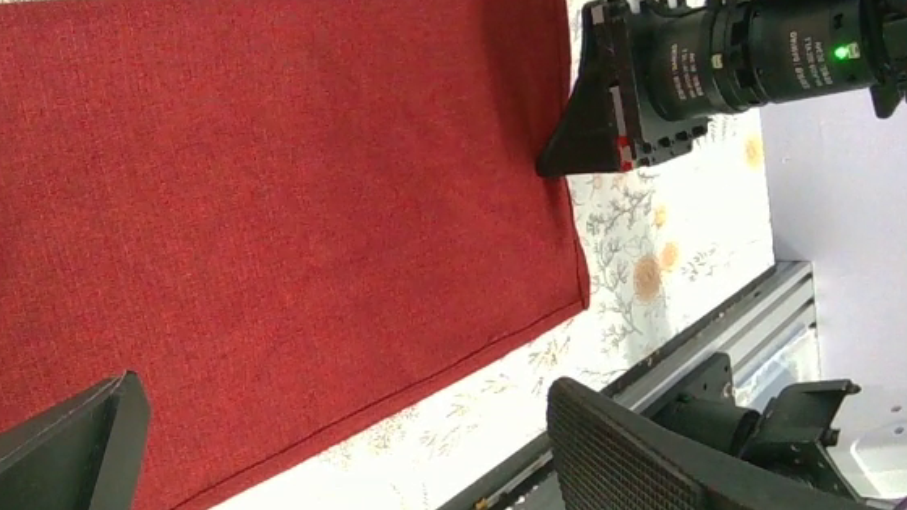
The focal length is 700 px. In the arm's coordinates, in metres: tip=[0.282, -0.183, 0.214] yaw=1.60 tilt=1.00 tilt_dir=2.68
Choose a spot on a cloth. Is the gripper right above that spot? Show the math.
Cloth: at (198, 188)
Going straight down, the gripper lands at: (79, 327)
Error right in the image ≈ 0.056 m
Error up in the image ≈ 0.065 m
Image right, in the arm's axes = (cos(yaw), sin(yaw)) = (cos(1.60), sin(1.60)) = (-0.029, 1.000)
Image up, in the arm's axes = (-sin(yaw), cos(yaw)) = (-1.000, -0.029)
Move = error right · image right + error up · image up = 0.056 · (-0.029, 1.000) + 0.065 · (-1.000, -0.029) = (-0.067, 0.054) m
Goal = tip + move = (0.282, -0.183) + (-0.067, 0.054) = (0.215, -0.129) m
Distance to move = √((-0.067)² + 0.054²) = 0.086 m
Lined up (within 0.02 m)? 0.086 ≥ 0.02, so no
